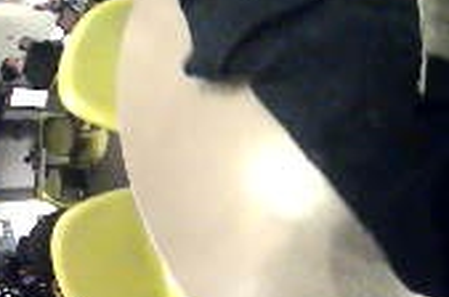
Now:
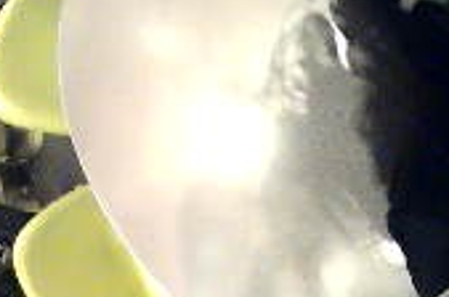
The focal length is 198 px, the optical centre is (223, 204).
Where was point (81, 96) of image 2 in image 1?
[127, 91]
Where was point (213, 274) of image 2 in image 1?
[186, 219]
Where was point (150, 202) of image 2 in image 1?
[155, 160]
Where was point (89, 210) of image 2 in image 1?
[128, 210]
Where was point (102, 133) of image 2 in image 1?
[136, 115]
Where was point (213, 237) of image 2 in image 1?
[189, 181]
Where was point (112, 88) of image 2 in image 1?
[146, 83]
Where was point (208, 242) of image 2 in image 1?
[185, 187]
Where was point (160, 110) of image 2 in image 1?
[170, 92]
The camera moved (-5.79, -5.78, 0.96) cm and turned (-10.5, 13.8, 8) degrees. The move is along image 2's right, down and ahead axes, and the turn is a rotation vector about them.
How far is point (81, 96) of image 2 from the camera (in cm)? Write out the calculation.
Same point in image 1: (127, 91)
Lens distortion: too large to triangulate
Estimated depth ≈ 14.0 cm
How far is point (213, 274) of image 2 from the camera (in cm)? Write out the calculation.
Same point in image 1: (186, 219)
Lens distortion: small
Corrected for the turn = (186, 219) rotated by (10.5, -13.8, -8) degrees = (133, 191)
Disparity in y = 191 − 274 = -83 px
Pixels from centre = 191 − 204 = -13 px
Depth = (focal length × move down − pixels from centre × move ahead) ÷ disparity = (198 × (-5.78) − (-13) × 0.96) ÷ (-83) = (-1144.44 − (-12.48)) ÷ (-83) = -1131.96 ÷ (-83) = 13.6 cm
